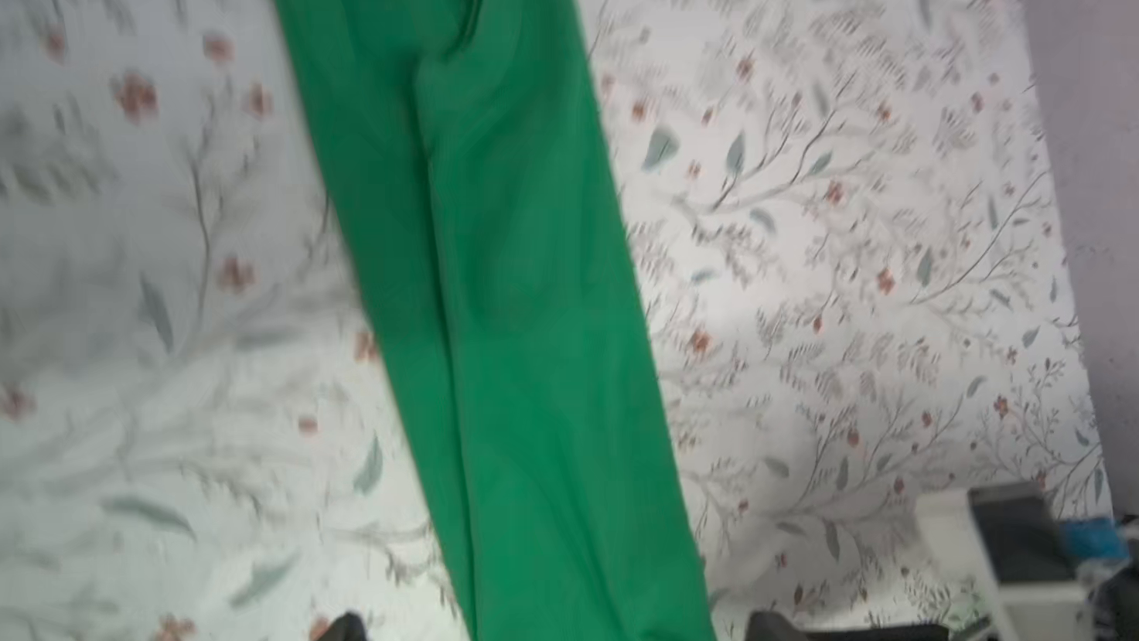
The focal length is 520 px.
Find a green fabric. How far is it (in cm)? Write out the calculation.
Pixel: (508, 290)
Opposite edges: (385, 366), (641, 302)
Size in pixels = √((641 − 385)² + (366 − 302)²) = 264 px
Physical size ≈ 14.3 cm
Depth = focal length × physical size ÷ size in pixels = 520 × 14.3 ÷ 264 = 28.2 cm
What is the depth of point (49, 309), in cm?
20.4
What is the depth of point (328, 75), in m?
0.245
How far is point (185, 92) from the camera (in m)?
0.228
